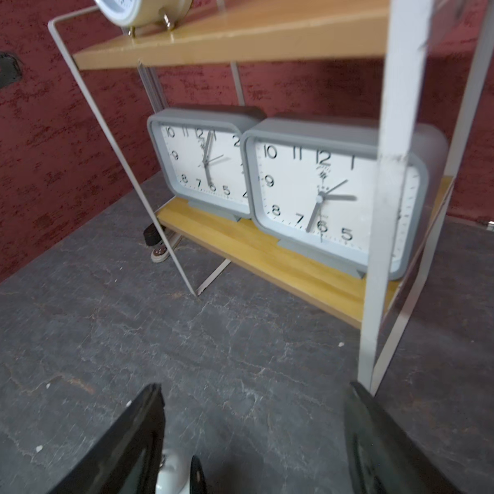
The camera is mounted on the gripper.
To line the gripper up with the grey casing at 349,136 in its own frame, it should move 6.6 cm right and 6.3 cm up.
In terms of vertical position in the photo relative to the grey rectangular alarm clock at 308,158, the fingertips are further down.
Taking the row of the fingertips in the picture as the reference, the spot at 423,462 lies below it.
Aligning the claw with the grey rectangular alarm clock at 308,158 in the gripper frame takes 4.3 cm right and 4.6 cm up.
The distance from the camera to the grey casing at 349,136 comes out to 18.9 cm.
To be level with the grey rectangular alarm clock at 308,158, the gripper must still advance 15.7 cm.
